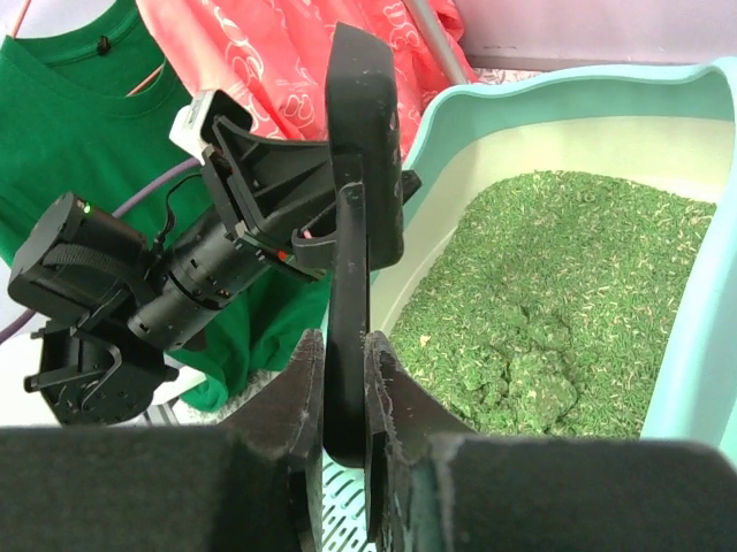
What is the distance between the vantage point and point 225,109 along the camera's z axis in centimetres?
34.8

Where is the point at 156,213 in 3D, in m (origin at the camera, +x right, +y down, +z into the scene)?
(-0.220, -0.065, 0.506)

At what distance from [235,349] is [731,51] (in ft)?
2.131

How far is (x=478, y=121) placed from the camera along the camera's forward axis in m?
0.509

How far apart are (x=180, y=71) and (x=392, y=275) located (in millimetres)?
276

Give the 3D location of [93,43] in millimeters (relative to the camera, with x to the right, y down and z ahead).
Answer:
(-255, -216, 450)

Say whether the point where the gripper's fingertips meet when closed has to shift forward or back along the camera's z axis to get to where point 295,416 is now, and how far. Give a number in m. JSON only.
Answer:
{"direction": "back", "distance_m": 0.062}

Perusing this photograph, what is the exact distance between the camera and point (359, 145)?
0.619ft

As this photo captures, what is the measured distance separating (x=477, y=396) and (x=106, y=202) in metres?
0.398

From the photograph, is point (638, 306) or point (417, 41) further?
point (417, 41)

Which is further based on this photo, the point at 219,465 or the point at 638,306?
the point at 638,306

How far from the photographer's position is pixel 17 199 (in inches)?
15.57

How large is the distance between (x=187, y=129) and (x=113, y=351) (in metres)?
0.157

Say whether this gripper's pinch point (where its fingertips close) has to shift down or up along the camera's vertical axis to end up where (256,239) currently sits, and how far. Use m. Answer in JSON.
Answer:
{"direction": "up", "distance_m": 0.040}

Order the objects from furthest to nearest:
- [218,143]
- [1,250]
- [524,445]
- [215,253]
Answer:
[1,250], [218,143], [215,253], [524,445]

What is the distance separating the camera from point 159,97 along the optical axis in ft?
1.638

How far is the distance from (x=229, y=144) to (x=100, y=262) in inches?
4.07

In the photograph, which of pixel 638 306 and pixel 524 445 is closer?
pixel 524 445

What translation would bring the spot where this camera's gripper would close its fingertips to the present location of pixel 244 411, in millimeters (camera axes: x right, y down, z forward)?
(-16, 5, -59)

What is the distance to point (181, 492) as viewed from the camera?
0.106ft

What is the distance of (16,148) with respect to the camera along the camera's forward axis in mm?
396

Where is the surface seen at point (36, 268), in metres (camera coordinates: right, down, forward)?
(-0.187, -0.004, 0.271)

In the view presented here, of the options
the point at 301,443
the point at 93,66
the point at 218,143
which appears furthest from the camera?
the point at 93,66

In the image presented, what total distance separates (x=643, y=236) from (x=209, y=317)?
15.38 inches

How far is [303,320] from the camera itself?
2.146ft

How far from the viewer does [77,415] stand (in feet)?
1.074

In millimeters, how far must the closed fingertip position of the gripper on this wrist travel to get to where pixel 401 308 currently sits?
397
